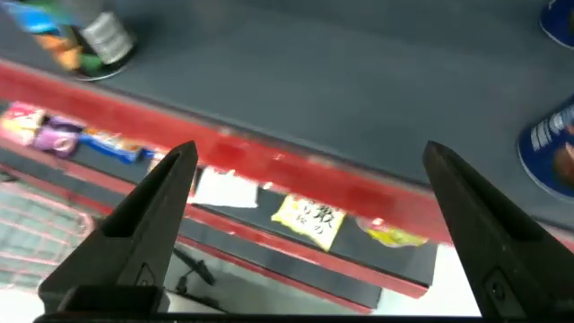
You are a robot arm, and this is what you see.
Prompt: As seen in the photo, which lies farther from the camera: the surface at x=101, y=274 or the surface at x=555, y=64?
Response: surface at x=555, y=64

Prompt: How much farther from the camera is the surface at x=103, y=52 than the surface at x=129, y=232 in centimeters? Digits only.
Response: 15.0

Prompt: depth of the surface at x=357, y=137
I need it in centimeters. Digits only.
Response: 22.5

